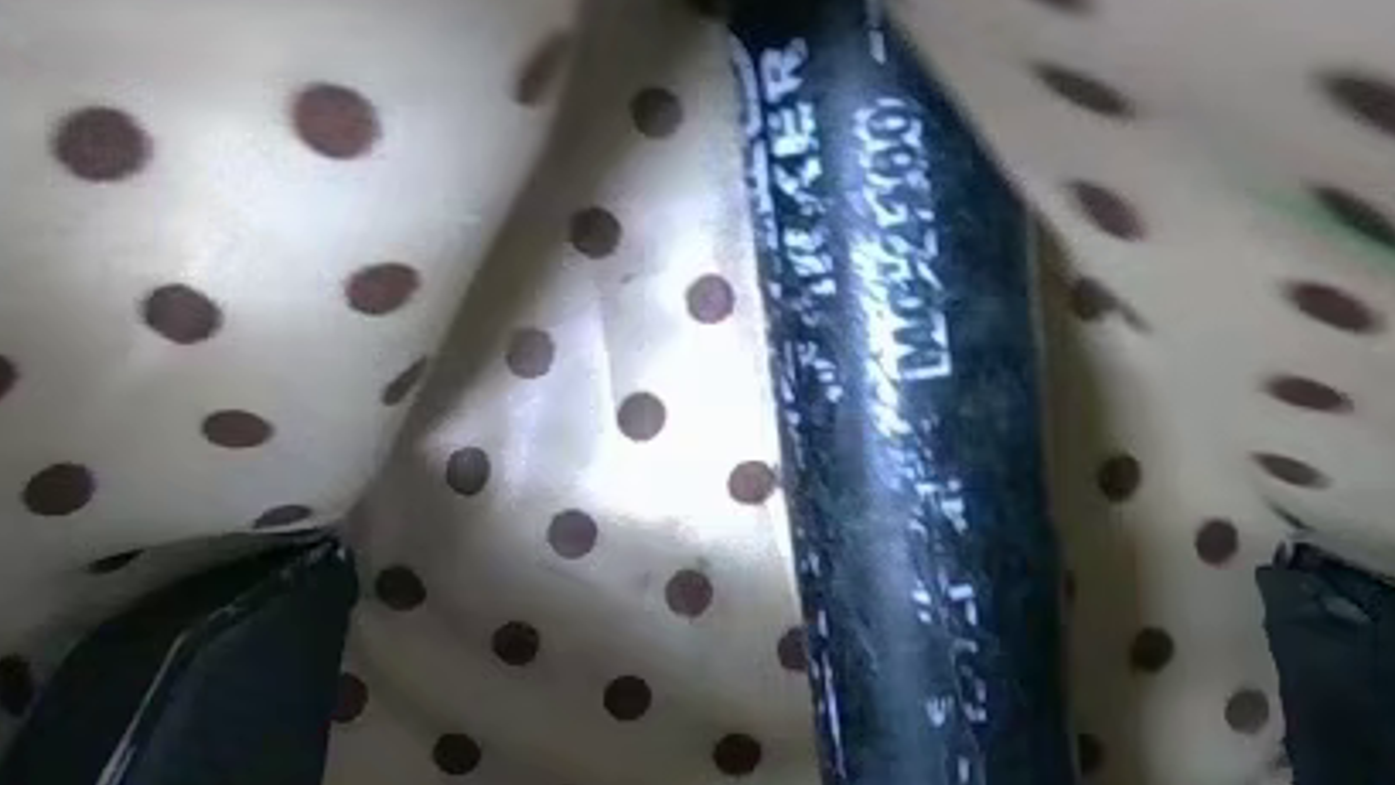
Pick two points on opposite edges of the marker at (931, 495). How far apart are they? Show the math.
Real size: about 1.7 cm
Edges: (789, 513), (1046, 482)
Size in pixels = sqrt((1046 - 789)^2 + (513 - 482)^2) = 259 px
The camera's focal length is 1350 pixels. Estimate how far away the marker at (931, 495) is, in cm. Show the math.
Depth = focal length * real size / size in pixels = 1350 * 1.7 / 259 = 8.9 cm
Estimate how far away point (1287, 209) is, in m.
0.06
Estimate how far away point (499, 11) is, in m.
0.07
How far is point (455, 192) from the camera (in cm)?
7.5
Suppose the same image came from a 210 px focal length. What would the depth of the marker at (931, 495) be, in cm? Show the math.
Depth = focal length * real size / size in pixels = 210 * 1.7 / 259 = 1.4 cm
